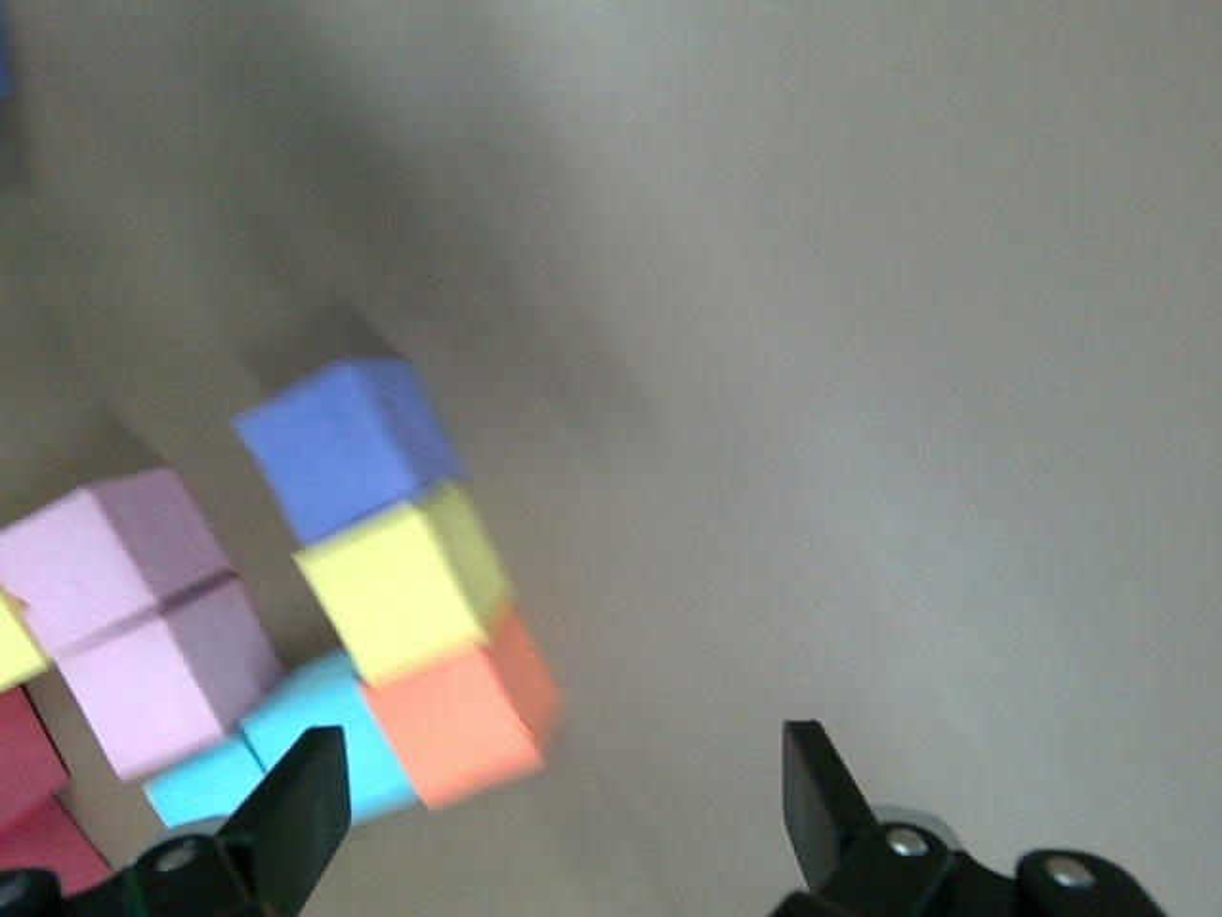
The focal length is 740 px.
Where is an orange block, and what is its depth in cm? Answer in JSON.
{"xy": [468, 725], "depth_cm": 31.9}
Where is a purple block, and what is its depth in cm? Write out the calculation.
Pixel: (121, 545)
Opposite edges: (73, 493), (137, 613)
Span in pixels = sqrt((137 - 73)**2 + (613 - 493)**2) = 136 px
Real span ~ 5.9 cm
Depth = focal length * real span / span in pixels = 740 * 5.9 / 136 = 32.1 cm
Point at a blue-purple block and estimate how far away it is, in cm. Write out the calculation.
Pixel: (350, 444)
Opposite edges: (272, 485), (430, 403)
Span in pixels = sqrt((430 - 272)**2 + (485 - 403)**2) = 178 px
Real span ~ 8.0 cm
Depth = focal length * real span / span in pixels = 740 * 8.0 / 178 = 33.3 cm
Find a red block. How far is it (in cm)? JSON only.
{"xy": [31, 768], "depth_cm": 38.5}
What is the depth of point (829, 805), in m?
0.12
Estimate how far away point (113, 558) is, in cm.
32.4
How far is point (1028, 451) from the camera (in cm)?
34.4
